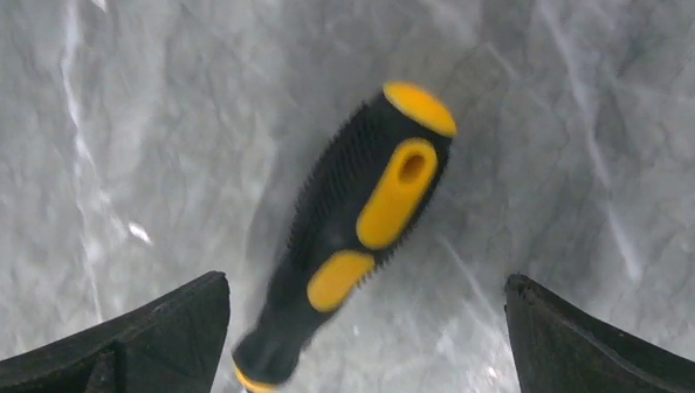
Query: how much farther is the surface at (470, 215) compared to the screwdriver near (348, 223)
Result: ~2.1 centimeters.
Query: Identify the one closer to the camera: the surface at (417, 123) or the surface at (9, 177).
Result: The surface at (417, 123).
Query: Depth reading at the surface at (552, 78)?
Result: ~13.2 centimeters.
